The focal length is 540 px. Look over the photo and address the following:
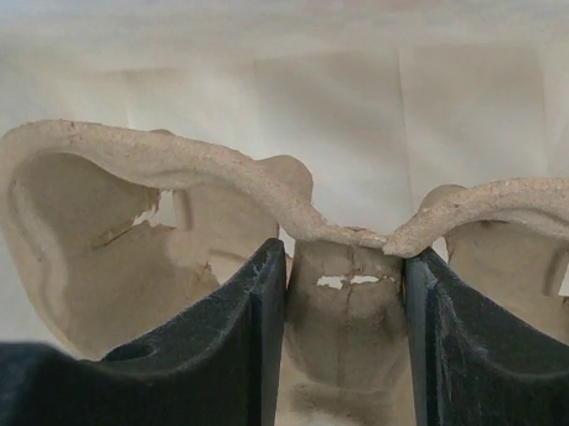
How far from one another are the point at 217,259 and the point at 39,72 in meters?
0.253

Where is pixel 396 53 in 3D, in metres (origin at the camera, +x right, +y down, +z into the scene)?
(0.073, -0.104, 0.342)

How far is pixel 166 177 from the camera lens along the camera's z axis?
139 mm

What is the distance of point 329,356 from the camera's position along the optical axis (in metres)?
0.139

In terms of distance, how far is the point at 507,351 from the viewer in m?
0.071

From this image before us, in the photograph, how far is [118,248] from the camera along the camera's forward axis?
193 mm

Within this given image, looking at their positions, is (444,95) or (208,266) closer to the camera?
(208,266)

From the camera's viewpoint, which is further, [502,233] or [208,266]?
[208,266]

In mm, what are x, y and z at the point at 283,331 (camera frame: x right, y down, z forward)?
(0, 29, 135)

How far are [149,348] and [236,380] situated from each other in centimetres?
1.3

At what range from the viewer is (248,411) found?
0.300ft

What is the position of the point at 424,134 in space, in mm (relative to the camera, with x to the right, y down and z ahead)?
(93, -52, 348)

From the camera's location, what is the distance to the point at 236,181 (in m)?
0.128

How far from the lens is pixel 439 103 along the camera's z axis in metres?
0.343

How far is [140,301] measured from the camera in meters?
0.201

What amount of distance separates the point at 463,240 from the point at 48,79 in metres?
0.328

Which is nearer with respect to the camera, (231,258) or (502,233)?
(502,233)

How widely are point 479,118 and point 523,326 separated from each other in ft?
0.931

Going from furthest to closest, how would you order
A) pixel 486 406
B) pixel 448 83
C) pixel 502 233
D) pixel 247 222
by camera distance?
pixel 448 83, pixel 247 222, pixel 502 233, pixel 486 406

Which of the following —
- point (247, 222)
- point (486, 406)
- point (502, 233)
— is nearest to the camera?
point (486, 406)

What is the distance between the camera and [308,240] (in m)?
0.130

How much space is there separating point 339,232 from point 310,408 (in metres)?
0.055

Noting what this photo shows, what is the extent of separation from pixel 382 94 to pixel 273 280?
258mm
